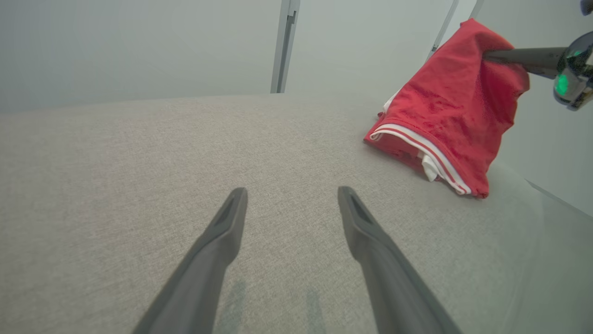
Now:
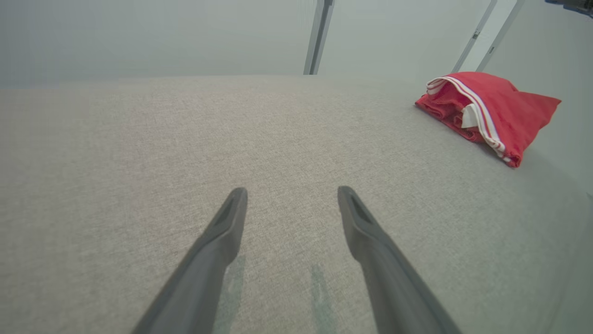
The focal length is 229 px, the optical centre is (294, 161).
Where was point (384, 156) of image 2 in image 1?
[335, 180]
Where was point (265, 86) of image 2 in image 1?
[219, 111]
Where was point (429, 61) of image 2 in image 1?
[393, 75]
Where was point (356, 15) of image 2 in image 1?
[318, 33]
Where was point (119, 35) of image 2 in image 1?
[70, 58]
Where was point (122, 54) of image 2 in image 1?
[74, 77]
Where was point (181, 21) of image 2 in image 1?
[138, 42]
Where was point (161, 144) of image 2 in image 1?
[91, 185]
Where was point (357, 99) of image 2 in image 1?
[314, 120]
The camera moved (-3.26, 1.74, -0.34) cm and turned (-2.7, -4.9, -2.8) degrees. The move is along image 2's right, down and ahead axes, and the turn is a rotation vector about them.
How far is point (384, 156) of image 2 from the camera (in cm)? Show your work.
In image 1: (335, 180)
Lens distortion: small
Corrected for the turn = (335, 180) rotated by (2.7, 4.9, 2.8) degrees = (355, 172)
Shift in x = 355 - 384 = -29 px
Pixels from centre = 355 - 294 = 61 px
Depth = (focal length * move right - pixels from centre * move ahead) / shift = (229 * (-3.26) - 61 * (-0.34)) / (-29) = (-746.54 - (-20.74)) / (-29) = -725.8 / (-29) = 25.0 cm
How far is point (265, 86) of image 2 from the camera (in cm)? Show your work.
In image 1: (219, 111)
Lens distortion: small
Corrected for the turn = (219, 111) rotated by (2.7, 4.9, 2.8) degrees = (242, 98)
Shift in x = 242 - 265 = -23 px
Pixels from centre = 242 - 294 = -52 px
Depth = (focal length * move right - pixels from centre * move ahead) / shift = (229 * (-3.26) - (-52) * (-0.34)) / (-23) = (-746.54 - 17.68) / (-23) = -764.22 / (-23) = 33.2 cm
